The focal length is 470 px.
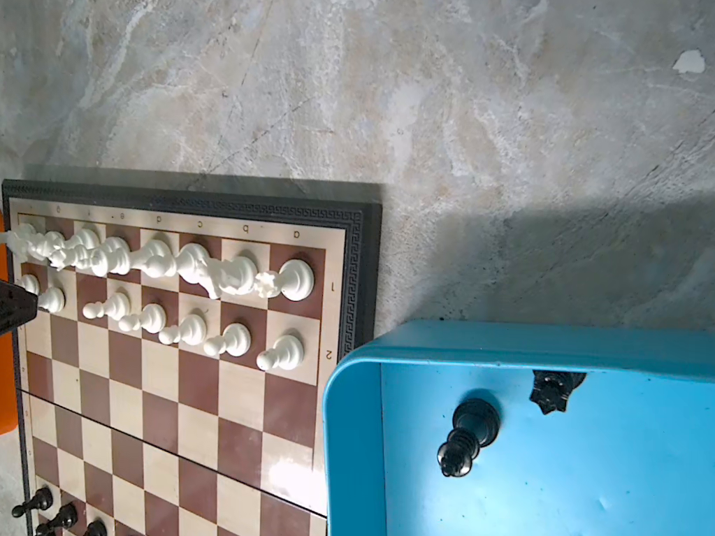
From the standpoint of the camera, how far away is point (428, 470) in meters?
0.216

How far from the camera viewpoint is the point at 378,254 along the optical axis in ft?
0.731

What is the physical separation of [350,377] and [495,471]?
77mm

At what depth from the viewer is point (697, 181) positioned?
0.167m

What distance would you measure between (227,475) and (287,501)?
41 mm

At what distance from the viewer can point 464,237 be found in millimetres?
205

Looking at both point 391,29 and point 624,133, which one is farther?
point 391,29

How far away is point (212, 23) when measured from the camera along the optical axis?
25.8 cm

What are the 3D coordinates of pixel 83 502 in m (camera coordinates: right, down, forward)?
(-0.197, 0.158, 0.324)

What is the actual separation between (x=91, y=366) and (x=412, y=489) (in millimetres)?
223

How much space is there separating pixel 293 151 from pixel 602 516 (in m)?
0.204

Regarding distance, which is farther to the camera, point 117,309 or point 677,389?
point 117,309

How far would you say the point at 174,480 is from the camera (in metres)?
0.278

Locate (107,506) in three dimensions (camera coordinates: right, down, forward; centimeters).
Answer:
(-17.3, 15.5, 31.1)

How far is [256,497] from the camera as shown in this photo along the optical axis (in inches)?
9.80

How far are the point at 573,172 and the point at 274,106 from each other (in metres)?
0.144

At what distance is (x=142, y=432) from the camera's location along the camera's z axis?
28.8cm

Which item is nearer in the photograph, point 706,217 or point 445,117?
point 706,217

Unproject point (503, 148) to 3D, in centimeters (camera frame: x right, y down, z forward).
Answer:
(5.8, -4.4, 19.5)

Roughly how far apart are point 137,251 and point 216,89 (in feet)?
0.302

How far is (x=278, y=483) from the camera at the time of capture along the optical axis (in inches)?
9.50

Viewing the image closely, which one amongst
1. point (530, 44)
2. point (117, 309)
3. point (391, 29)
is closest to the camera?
point (530, 44)

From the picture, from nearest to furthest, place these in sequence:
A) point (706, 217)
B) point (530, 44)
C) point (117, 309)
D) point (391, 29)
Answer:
point (706, 217) < point (530, 44) < point (391, 29) < point (117, 309)
